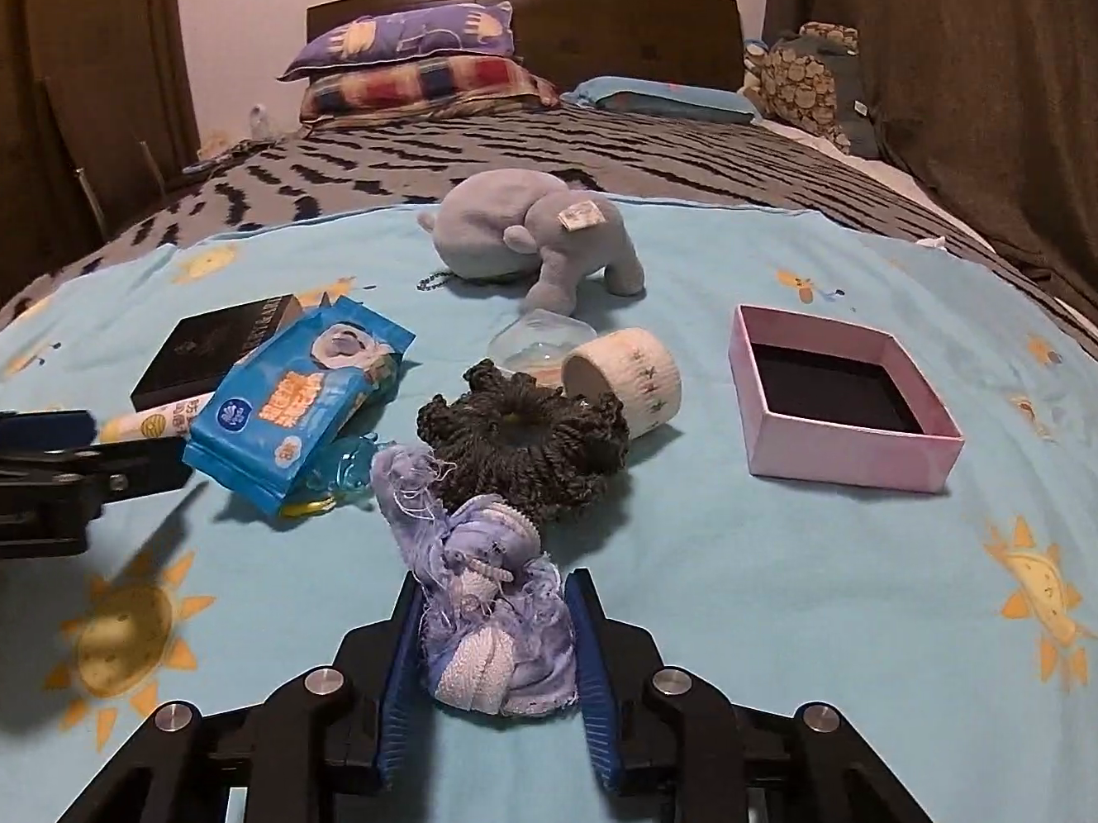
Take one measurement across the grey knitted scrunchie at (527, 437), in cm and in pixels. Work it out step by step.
Actual span ≈ 6.2 cm
Edge pixels: (416, 426), (625, 463)
Span in pixels = √((625 − 416)² + (463 − 426)²) = 212 px
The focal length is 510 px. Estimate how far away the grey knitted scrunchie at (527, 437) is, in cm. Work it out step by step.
Depth = focal length × actual span ÷ span in pixels = 510 × 6.2 ÷ 212 = 14.9 cm
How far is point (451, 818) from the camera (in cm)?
8.4
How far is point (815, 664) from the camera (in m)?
0.10
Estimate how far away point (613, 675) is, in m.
0.08
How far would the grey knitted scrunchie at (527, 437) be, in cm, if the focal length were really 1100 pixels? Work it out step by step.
Depth = focal length × actual span ÷ span in pixels = 1100 × 6.2 ÷ 212 = 32.2 cm
